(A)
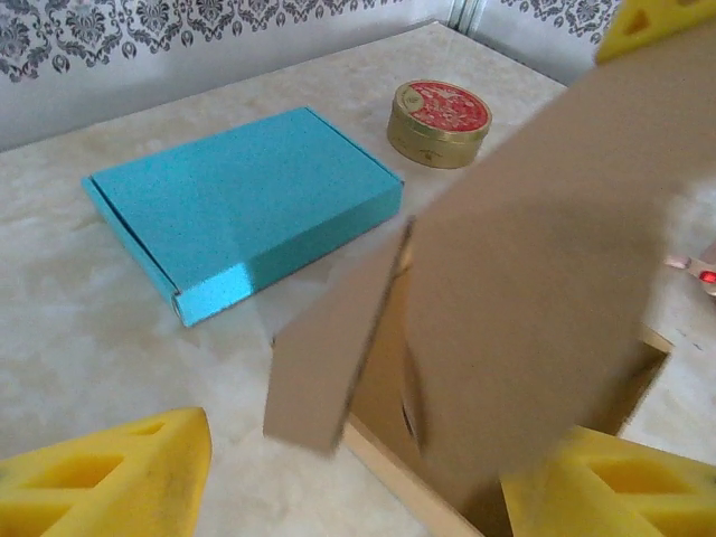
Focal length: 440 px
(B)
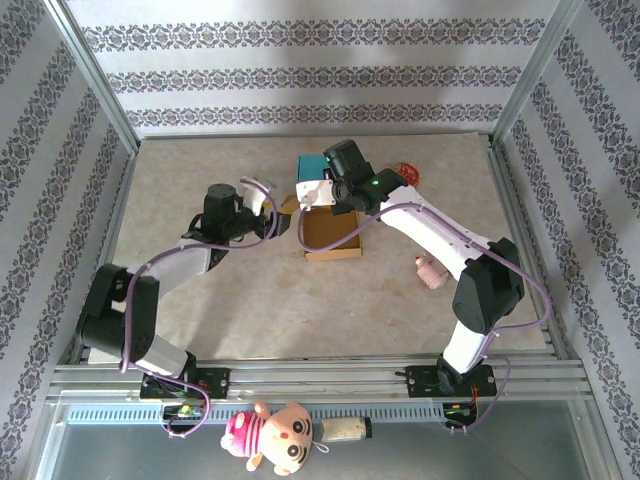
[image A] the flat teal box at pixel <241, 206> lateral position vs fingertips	7.9 centimeters to the left
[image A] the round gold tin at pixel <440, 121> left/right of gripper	Right
